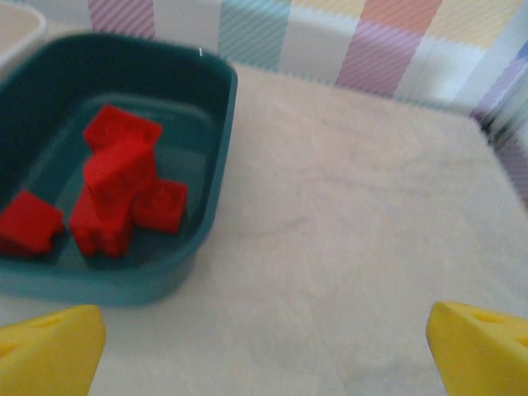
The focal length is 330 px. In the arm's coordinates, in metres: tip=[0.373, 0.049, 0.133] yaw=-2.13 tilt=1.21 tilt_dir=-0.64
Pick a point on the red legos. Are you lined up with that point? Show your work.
Red legos: at (124, 177)
Where the gripper would land if lowered vertically: below the image
Offset right in the image ≈ -0.078 m
Offset up in the image ≈ 0.111 m
Image right, in the arm's axes = (cos(yaw), sin(yaw)) = (cos(-2.13), sin(-2.13)) = (-0.531, -0.848)
Image up, in the arm's axes = (-sin(yaw), cos(yaw)) = (0.848, -0.531)
Move = offset right × image right + offset up × image up = -0.078 × (-0.531, -0.848) + 0.111 × (0.848, -0.531) = (0.136, 0.007) m
New position = tip + move = (0.373, 0.049) + (0.136, 0.007) = (0.509, 0.056) m
Length of the move = √(0.136² + 0.007²) = 0.136 m
Lined up (within 0.02 m)? 0.136 ≥ 0.02, so no
